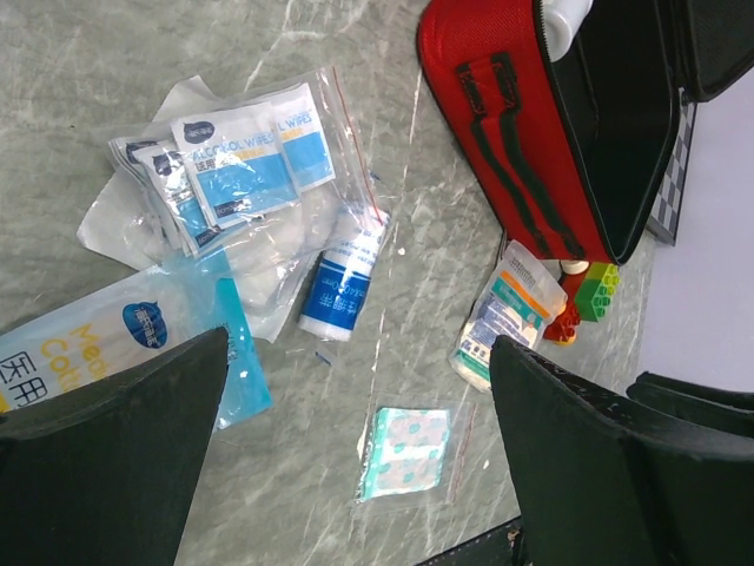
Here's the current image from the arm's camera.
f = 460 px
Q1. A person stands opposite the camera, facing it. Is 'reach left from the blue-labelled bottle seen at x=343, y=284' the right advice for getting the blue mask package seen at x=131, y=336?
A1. no

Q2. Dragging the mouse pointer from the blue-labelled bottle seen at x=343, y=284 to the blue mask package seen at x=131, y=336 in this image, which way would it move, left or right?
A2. left

